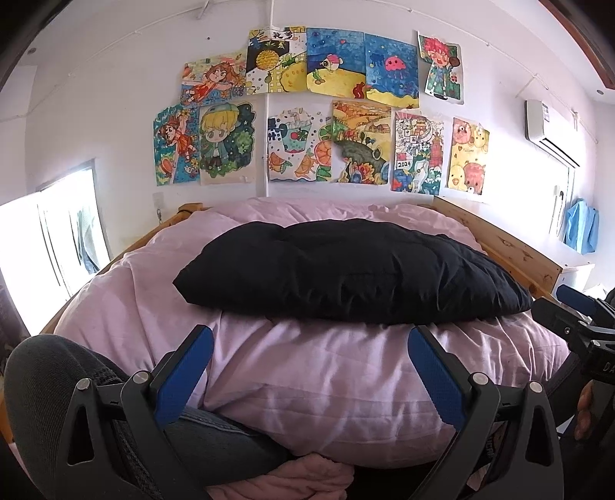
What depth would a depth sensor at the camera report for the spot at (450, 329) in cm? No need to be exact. About 28 cm.
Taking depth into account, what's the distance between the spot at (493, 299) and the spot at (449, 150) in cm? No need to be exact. About 95 cm.
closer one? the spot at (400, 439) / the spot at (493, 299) The spot at (400, 439).
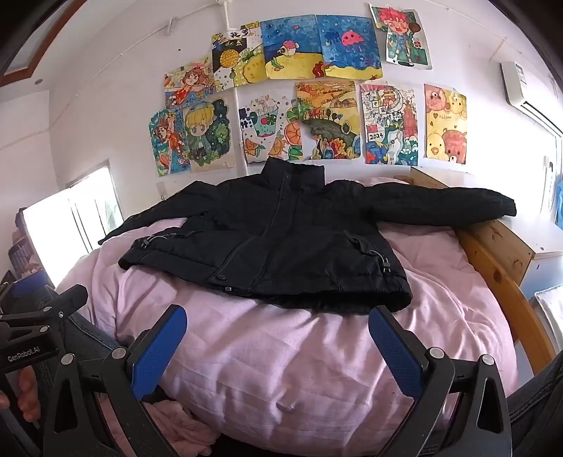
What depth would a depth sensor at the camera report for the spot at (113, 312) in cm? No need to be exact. About 30 cm.
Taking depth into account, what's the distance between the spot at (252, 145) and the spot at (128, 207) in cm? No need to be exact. About 101 cm.
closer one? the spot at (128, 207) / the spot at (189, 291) The spot at (189, 291).
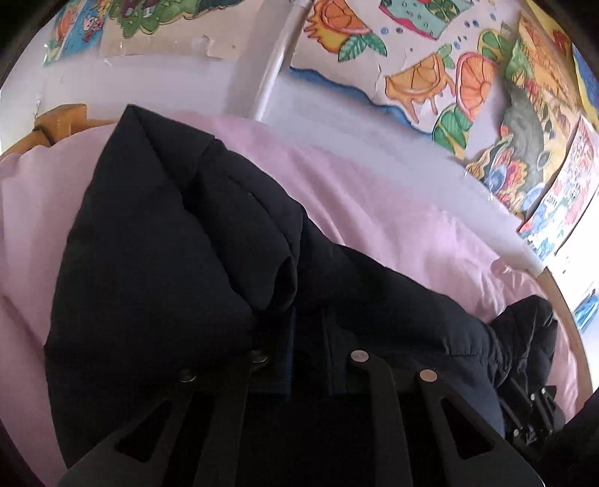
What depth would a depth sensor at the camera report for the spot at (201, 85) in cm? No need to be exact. About 21 cm.
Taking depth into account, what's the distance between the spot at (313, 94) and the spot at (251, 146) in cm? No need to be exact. About 14 cm.
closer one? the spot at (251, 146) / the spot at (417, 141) The spot at (251, 146).
